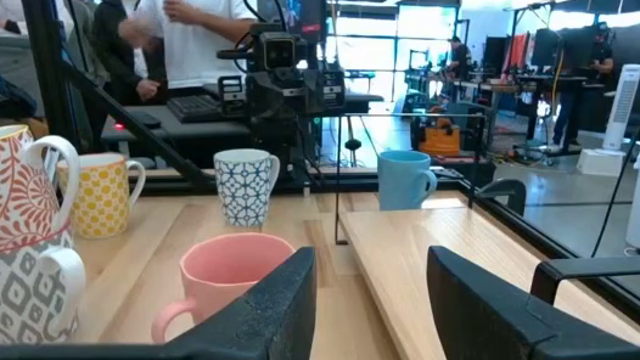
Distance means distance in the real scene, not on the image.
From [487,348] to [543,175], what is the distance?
4428 millimetres

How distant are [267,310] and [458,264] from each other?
4.7 centimetres

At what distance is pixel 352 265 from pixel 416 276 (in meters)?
0.122

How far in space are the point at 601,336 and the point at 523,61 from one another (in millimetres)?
5208

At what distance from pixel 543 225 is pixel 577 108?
2482 mm

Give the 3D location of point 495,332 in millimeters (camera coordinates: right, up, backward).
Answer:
(31, -27, -67)

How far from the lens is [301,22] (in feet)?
3.884

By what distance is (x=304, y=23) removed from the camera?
3.844ft

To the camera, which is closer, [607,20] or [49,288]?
[49,288]

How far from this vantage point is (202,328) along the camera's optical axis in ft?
0.205

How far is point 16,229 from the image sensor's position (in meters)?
0.307

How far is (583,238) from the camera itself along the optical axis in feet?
8.034

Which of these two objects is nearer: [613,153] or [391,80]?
[613,153]

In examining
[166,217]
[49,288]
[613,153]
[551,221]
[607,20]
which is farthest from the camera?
[607,20]

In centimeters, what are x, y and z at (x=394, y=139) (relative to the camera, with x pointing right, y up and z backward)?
(88.8, 47.9, -459.7)

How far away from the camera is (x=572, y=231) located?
8.365 feet

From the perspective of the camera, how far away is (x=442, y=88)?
4.850 meters

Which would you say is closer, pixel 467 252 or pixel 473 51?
pixel 467 252

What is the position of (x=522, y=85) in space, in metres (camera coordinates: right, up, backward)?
(2.333, 1.084, -4.394)

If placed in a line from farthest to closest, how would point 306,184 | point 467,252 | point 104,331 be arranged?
point 306,184, point 467,252, point 104,331

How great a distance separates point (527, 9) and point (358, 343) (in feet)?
17.754

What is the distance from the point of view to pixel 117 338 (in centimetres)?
35.7

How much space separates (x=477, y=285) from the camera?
0.077m
